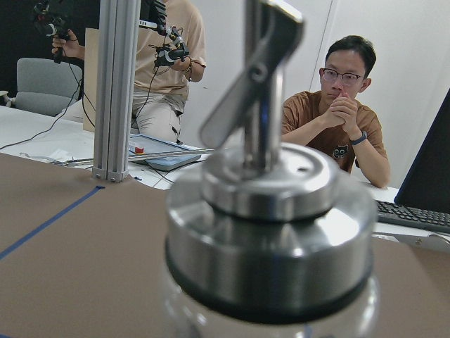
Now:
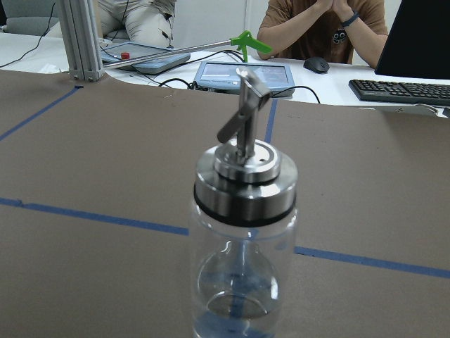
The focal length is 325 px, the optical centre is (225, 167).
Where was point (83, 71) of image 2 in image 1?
[107, 171]
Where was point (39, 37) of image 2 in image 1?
[54, 119]
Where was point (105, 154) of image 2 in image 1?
[131, 279]
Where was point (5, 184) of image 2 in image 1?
[16, 316]
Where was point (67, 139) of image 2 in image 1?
[88, 254]
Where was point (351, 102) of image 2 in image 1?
hidden
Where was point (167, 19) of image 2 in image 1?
[178, 116]
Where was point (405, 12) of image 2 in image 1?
[425, 152]
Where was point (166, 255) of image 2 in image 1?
out of view
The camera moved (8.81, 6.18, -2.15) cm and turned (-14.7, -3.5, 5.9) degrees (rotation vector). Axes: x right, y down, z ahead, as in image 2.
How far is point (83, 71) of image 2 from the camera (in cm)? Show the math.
Same point in image 1: (107, 171)
Lens distortion: small
Without the rotation = (107, 171) rotated by (14.7, 3.5, -5.9) degrees = (123, 98)
Parallax in x = 123 - 83 = 40 px
Pixels from centre = 123 - 225 = -102 px
Depth = (focal length · move right - pixels from centre · move ahead) / parallax = (325 · 8.81 - (-102) · (-2.15)) / 40 = (2863.25 - 219.3) / 40 = 2643.95 / 40 = 66.1 cm
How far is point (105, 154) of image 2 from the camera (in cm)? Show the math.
Same point in image 1: (131, 279)
Lens distortion: small
Without the rotation = (131, 279) rotated by (14.7, 3.5, -5.9) degrees = (164, 198)
Parallax in x = 164 - 105 = 59 px
Pixels from centre = 164 - 225 = -61 px
Depth = (focal length · move right - pixels from centre · move ahead) / parallax = (325 · 8.81 - (-61) · (-2.15)) / 59 = (2863.25 - 131.15) / 59 = 2732.1 / 59 = 46.3 cm
